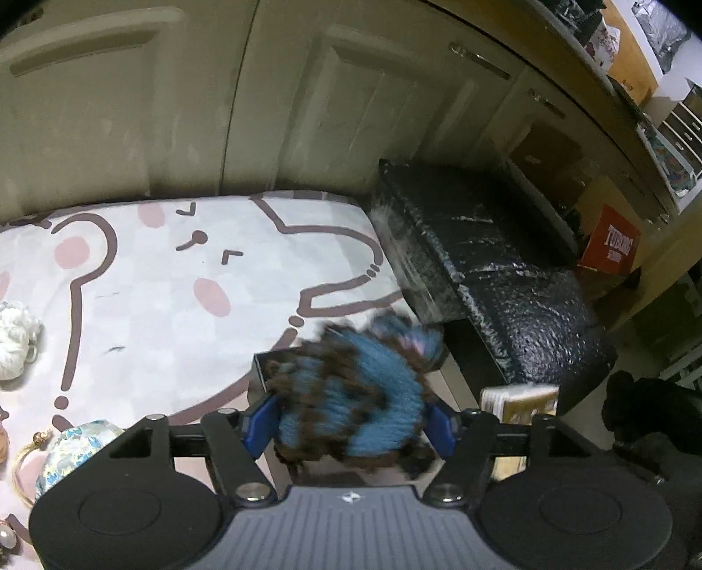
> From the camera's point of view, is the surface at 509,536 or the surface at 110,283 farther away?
the surface at 110,283
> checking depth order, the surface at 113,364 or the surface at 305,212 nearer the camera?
the surface at 113,364
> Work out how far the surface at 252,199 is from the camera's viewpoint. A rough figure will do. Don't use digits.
fourteen inches
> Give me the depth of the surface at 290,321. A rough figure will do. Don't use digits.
twelve inches
